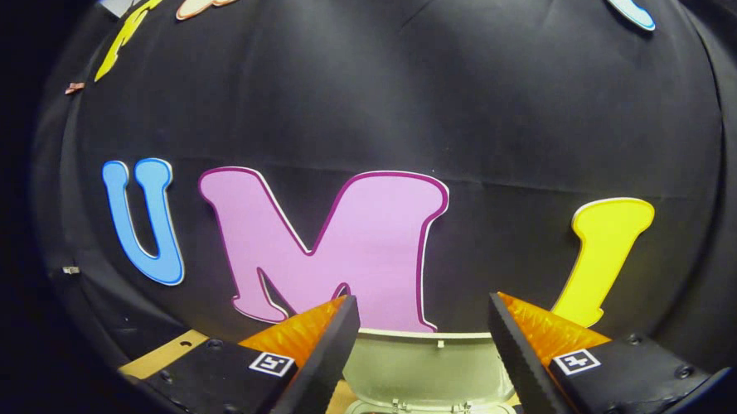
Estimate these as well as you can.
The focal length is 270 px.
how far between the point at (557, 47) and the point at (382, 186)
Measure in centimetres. 29.0
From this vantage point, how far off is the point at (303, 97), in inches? 11.2
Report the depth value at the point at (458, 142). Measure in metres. 0.262
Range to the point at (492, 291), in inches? 12.0
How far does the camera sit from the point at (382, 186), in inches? 11.4
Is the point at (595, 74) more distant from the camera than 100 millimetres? Yep.
